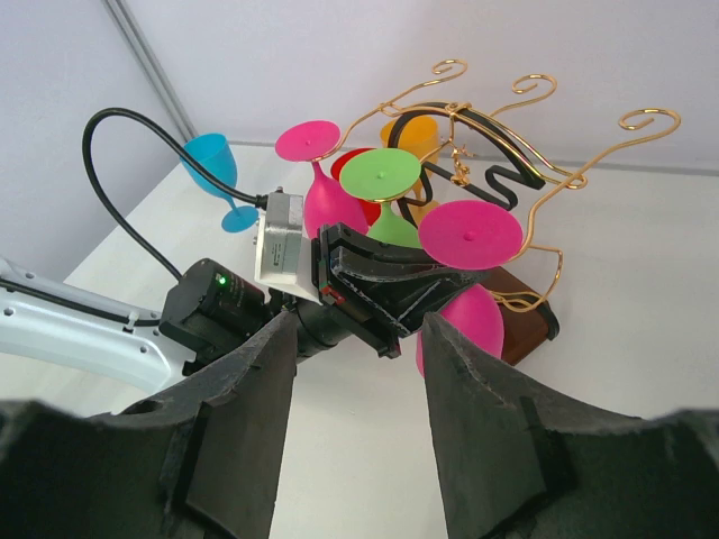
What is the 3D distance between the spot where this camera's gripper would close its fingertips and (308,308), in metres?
0.195

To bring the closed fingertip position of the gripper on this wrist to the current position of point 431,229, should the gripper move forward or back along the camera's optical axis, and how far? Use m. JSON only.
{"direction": "forward", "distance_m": 0.181}

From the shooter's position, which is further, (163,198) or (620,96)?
(163,198)

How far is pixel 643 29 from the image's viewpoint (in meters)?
0.600

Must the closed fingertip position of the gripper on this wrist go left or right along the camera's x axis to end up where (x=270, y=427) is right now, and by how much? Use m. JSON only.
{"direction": "left", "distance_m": 0.020}

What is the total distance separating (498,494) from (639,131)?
810mm

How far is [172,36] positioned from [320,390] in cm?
80.8

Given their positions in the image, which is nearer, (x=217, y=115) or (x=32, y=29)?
(x=32, y=29)

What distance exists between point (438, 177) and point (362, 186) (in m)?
0.451

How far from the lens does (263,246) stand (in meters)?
0.276

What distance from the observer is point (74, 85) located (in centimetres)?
85.8

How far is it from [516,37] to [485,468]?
0.742 metres

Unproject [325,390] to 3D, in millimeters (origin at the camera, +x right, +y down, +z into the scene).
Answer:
(-50, 158, 574)

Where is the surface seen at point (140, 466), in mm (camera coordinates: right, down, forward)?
(-25, 22, 49)

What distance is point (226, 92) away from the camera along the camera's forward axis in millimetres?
979

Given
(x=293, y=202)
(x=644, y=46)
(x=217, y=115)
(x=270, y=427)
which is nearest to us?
(x=270, y=427)

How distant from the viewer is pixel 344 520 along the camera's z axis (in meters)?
0.468

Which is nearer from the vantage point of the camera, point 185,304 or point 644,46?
point 185,304

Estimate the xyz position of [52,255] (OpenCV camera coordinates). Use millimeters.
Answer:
(-623, -28, 871)

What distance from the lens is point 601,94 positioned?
2.246 feet

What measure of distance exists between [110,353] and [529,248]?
55.9 centimetres

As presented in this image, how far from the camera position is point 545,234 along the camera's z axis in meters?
0.673

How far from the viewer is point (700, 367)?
49.8 cm

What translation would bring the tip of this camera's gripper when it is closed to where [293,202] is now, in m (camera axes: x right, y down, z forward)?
(-0.044, -0.060, 0.138)

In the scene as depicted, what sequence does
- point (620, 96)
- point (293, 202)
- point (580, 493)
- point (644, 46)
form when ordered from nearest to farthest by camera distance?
point (580, 493), point (293, 202), point (644, 46), point (620, 96)

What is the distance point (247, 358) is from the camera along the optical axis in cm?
10.1

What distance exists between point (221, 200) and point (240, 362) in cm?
86.2
